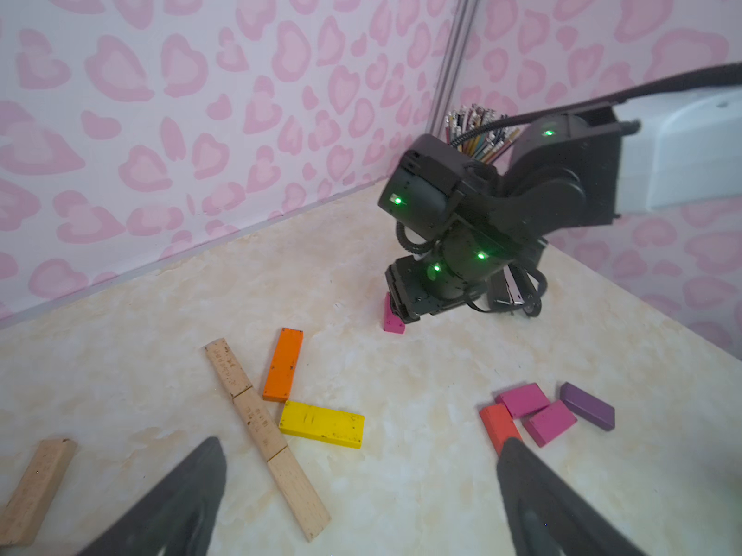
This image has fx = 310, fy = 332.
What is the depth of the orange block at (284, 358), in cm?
36.4
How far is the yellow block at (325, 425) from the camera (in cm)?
33.6
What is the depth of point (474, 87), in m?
0.693
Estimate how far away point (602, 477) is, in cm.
35.4
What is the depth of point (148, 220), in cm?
46.5
